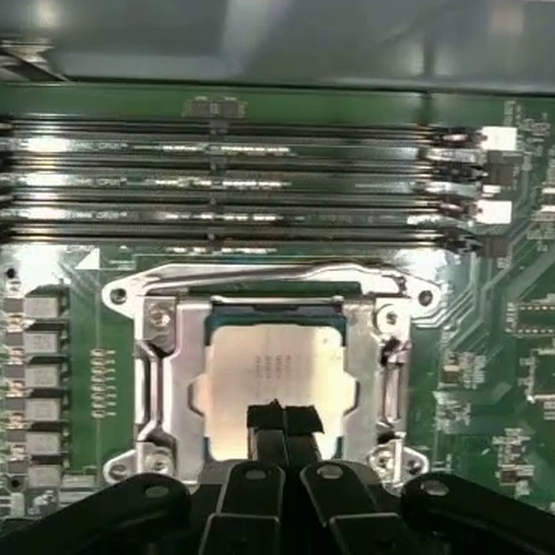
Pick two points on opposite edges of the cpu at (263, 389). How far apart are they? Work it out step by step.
True size ≈ 5.0 cm
Edge pixels: (193, 394), (356, 384)
Apparent size = √((356 - 193)² + (394 - 384)²) = 163 px
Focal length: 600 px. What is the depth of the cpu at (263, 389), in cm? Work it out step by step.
Distance = focal length · true size / apparent size = 600 · 5.0 / 163 = 18.4 cm
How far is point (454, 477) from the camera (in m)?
0.110
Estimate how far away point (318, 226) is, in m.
0.183
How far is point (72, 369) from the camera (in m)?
0.183
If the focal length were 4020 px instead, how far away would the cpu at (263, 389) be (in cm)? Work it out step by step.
Distance = focal length · true size / apparent size = 4020 · 5.0 / 163 = 123.3 cm
